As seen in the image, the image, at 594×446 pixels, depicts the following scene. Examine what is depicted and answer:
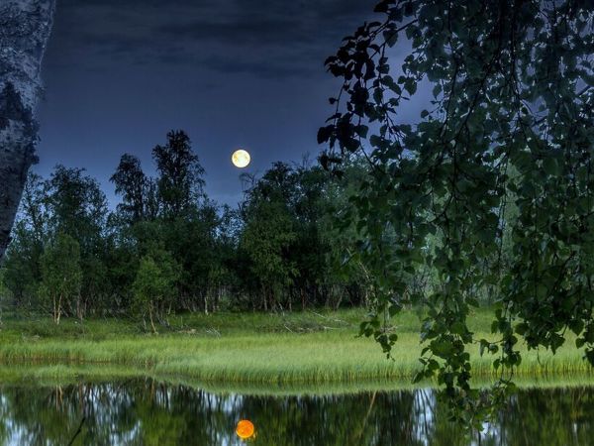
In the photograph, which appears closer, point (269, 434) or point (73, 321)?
point (269, 434)

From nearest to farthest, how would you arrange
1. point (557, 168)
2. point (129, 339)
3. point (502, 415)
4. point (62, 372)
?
point (557, 168) < point (502, 415) < point (62, 372) < point (129, 339)

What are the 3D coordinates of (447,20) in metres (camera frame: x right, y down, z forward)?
(0.74, -0.99, 3.65)

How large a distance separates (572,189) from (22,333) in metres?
46.8

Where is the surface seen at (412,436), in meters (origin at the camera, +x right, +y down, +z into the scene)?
(2.72, 5.04, 17.61)

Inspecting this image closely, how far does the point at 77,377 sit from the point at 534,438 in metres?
19.3

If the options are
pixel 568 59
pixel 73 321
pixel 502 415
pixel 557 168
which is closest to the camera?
pixel 557 168

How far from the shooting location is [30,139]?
7.84ft

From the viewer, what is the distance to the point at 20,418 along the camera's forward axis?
2150 centimetres

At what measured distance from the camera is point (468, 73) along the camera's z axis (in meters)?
3.87

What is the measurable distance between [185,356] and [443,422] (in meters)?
16.2

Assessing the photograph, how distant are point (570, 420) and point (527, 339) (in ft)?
51.0

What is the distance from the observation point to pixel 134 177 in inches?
2963

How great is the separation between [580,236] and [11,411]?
22.0 meters

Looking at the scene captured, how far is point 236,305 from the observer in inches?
2830

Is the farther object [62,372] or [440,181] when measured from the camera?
[62,372]

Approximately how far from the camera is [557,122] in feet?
13.4

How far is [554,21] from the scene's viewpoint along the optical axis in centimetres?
400

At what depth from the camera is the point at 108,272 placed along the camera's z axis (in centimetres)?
6156

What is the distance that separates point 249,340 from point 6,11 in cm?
3736

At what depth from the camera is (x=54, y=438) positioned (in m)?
18.9

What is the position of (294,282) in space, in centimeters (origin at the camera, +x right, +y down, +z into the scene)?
(-22, 539, 6706)

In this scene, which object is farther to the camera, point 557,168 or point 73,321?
point 73,321
